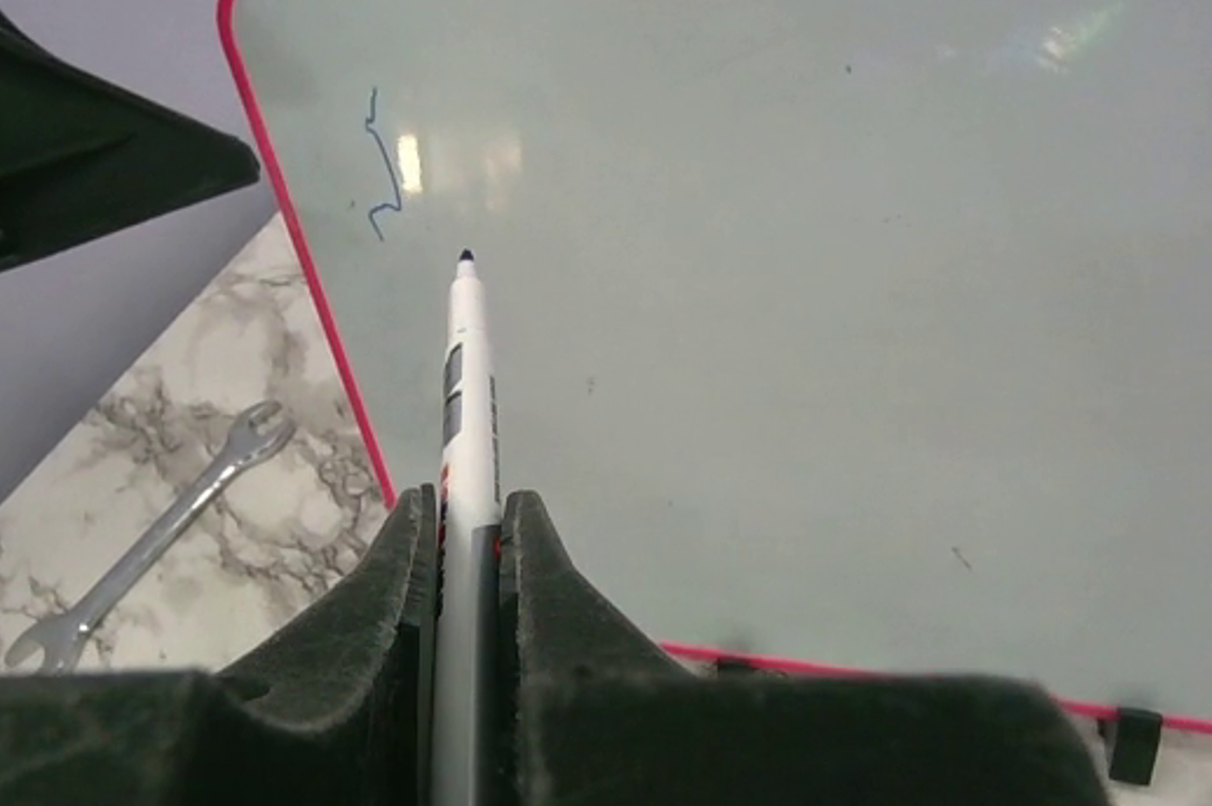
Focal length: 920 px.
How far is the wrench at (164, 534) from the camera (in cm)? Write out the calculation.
Actual span ≈ 19.7 cm
Edge pixels: (45, 654), (284, 415)
Span in the image = √((284 − 45)² + (654 − 415)²) = 338 px
Depth = focal length × actual span ÷ span in the image = 920 × 19.7 ÷ 338 = 53.6 cm
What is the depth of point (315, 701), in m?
0.07
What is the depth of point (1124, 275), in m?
0.25
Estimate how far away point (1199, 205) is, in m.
0.23
